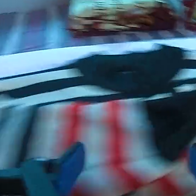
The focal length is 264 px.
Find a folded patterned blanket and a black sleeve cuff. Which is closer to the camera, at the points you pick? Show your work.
Folded patterned blanket: pixel (116, 11), depth ≈ 115.5 cm
Black sleeve cuff: pixel (173, 131), depth ≈ 22.6 cm
Compare the depths: 22.6 < 115.5
Answer: black sleeve cuff
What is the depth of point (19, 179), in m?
0.085
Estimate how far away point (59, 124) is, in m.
0.229
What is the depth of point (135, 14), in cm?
117.0
